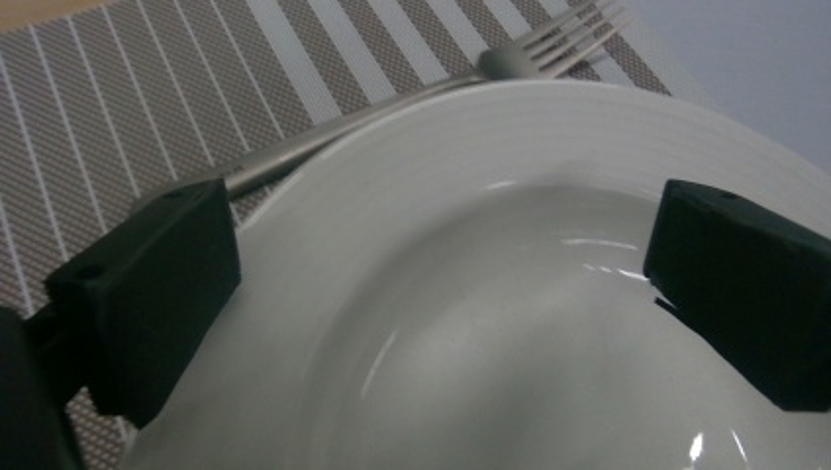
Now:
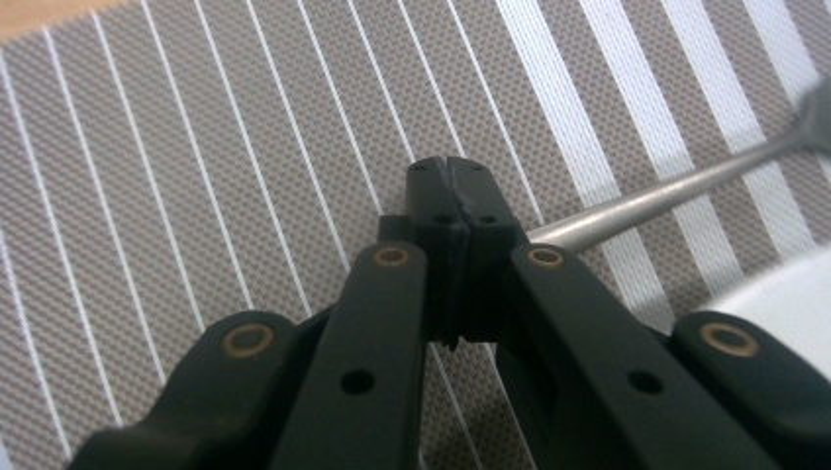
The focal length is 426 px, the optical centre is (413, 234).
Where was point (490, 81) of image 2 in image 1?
[248, 61]
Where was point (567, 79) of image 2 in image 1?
[304, 56]
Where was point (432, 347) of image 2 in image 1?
hidden
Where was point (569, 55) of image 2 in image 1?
[306, 42]
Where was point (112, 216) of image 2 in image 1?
out of view
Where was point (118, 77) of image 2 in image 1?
out of view
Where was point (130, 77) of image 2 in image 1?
out of view
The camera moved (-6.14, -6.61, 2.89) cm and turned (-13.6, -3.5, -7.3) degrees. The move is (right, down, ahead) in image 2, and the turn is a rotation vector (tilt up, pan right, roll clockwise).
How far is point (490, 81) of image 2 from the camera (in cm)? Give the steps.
Match in image 1: (248, 61)
Lens distortion: small
Without the rotation = (248, 61) rotated by (13.6, 3.5, 7.3) degrees = (289, -88)
Disparity in x = 289 - 490 = -201 px
Pixels from centre = 289 - 413 = -124 px
Depth = (focal length × move right - pixels from centre × move ahead) / disparity = (426 × (-6.14) - (-124) × 2.89) / (-201) = (-2615.64 - (-358.36)) / (-201) = -2257.28 / (-201) = 11.2 cm
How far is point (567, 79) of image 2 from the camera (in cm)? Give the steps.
Match in image 1: (304, 56)
Lens distortion: small
Without the rotation = (304, 56) rotated by (13.6, 3.5, 7.3) degrees = (351, -88)
Disparity in x = 351 - 567 = -216 px
Pixels from centre = 351 - 413 = -62 px
Depth = (focal length × move right - pixels from centre × move ahead) / disparity = (426 × (-6.14) - (-62) × 2.89) / (-216) = (-2615.64 - (-179.18)) / (-216) = -2436.46 / (-216) = 11.3 cm
